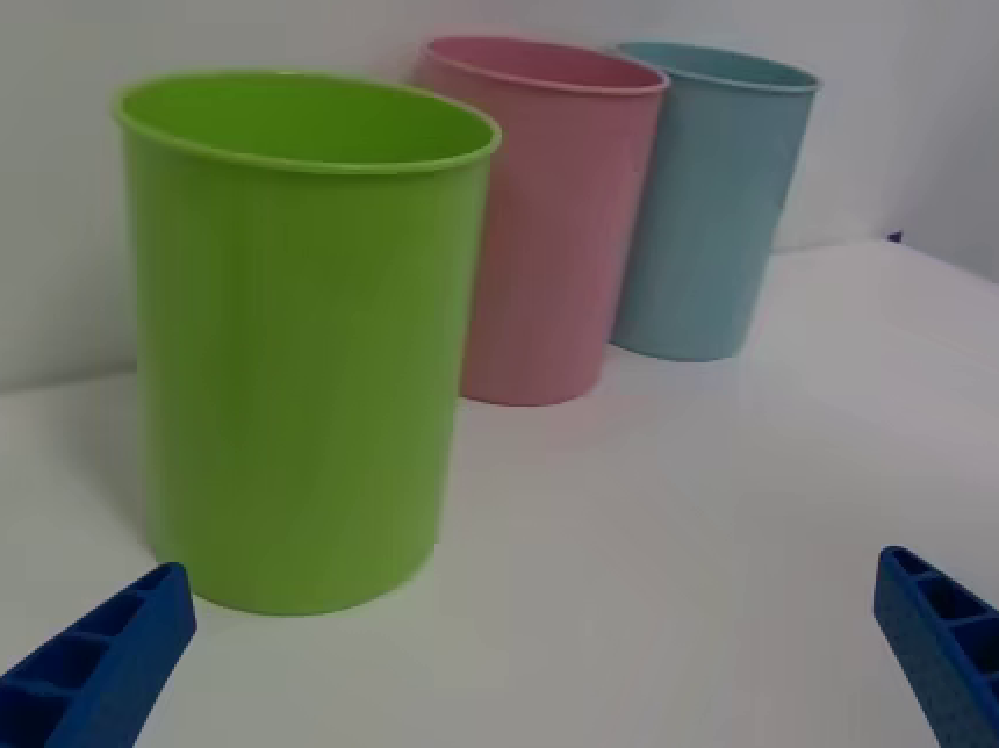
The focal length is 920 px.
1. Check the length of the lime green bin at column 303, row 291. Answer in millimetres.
268
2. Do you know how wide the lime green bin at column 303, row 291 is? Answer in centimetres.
14
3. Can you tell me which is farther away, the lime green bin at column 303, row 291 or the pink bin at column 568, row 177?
pink bin
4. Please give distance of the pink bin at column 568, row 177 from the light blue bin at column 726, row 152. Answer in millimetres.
146
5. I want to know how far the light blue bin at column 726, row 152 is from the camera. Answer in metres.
0.65
